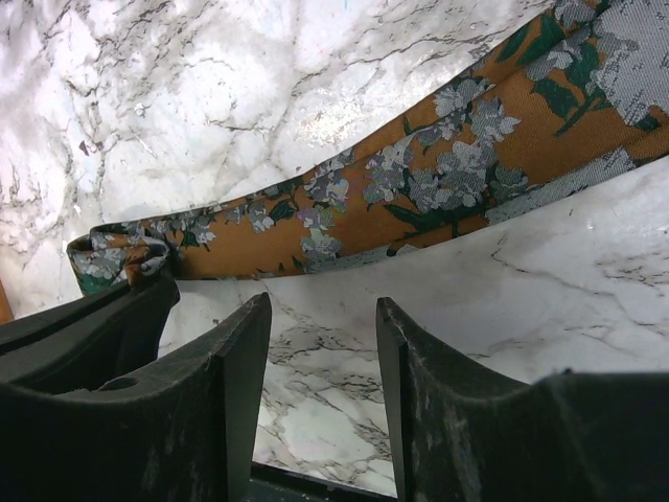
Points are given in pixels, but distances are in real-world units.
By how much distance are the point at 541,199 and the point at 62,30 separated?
257 mm

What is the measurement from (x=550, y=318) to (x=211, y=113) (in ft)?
0.536

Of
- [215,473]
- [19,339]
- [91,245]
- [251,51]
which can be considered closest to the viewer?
[215,473]

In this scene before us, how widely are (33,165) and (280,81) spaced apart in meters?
0.220

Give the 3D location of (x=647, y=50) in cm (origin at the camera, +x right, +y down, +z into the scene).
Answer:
(7.7, -5.1, 10.1)

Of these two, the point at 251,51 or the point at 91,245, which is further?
the point at 91,245

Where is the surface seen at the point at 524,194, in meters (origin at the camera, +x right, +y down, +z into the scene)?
(0.059, -0.019, 0.128)

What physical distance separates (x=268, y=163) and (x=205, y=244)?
0.049 m

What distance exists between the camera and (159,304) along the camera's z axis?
194 mm

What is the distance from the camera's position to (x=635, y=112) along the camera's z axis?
106 millimetres

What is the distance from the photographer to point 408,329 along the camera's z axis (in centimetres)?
10.9

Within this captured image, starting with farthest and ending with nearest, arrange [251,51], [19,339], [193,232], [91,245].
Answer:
1. [91,245]
2. [193,232]
3. [251,51]
4. [19,339]

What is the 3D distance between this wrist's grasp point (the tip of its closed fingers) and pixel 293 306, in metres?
0.051

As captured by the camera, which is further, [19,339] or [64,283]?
[64,283]

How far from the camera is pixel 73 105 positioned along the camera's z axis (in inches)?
9.30

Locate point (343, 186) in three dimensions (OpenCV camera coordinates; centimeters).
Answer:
(0.2, -2.4, 14.7)

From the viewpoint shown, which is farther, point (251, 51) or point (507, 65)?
point (251, 51)

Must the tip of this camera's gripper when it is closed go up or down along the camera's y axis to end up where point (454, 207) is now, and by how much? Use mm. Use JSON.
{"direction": "up", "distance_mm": 35}

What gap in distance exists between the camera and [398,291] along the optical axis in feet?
0.544

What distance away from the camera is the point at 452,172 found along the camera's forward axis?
0.129 metres

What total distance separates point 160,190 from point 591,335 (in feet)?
0.684

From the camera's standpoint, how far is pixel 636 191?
116 millimetres

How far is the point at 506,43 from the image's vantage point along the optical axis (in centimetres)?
11.8

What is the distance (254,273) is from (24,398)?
15.1 cm

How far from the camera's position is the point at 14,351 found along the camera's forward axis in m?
0.136

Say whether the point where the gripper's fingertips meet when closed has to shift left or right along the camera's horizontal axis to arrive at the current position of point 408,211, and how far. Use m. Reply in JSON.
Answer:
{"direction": "right", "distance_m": 0.030}

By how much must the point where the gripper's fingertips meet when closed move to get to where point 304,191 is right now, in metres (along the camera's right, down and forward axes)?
(-0.007, -0.043, 0.008)
